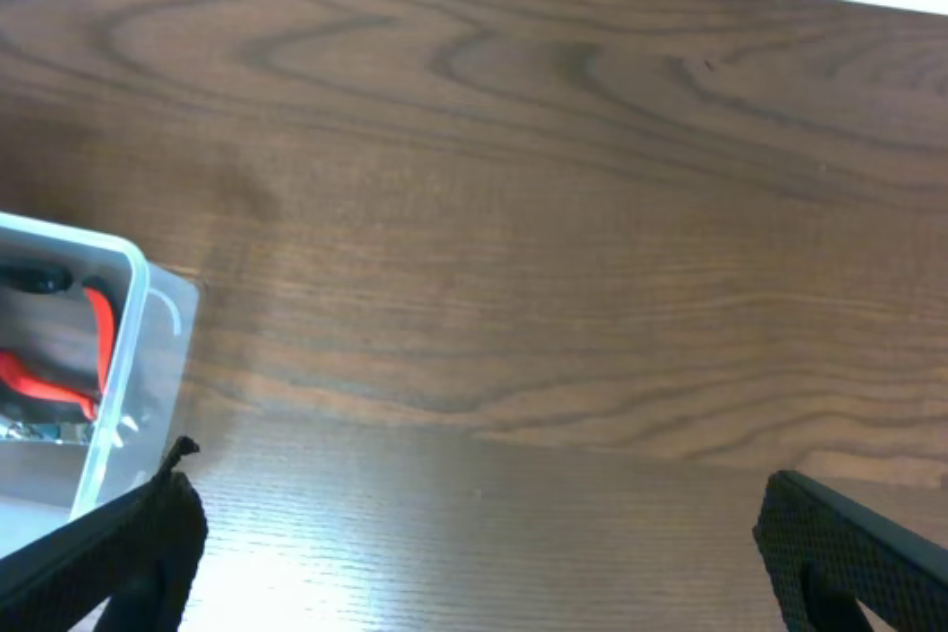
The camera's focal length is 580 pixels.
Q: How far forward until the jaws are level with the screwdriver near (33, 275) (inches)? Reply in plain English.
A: For the fingertips to be even with the screwdriver near (33, 275), the arm must advance 10.6 inches.
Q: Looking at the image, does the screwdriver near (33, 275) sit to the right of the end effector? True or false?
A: False
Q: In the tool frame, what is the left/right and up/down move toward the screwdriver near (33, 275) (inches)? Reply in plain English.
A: Aligning the claw with the screwdriver near (33, 275) in the end effector's frame takes 11.2 inches left and 2.5 inches down.
